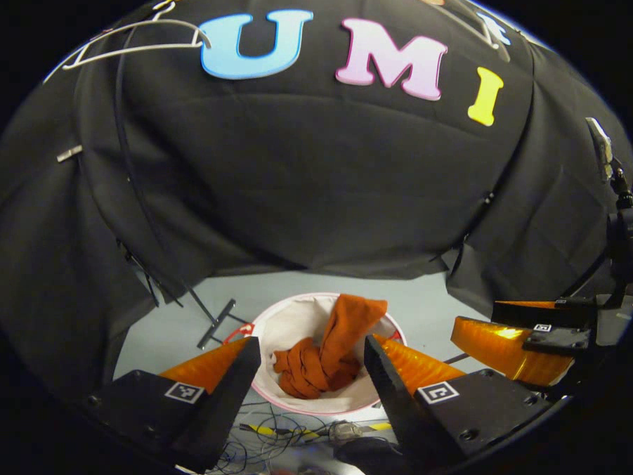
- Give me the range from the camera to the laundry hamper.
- 515 mm
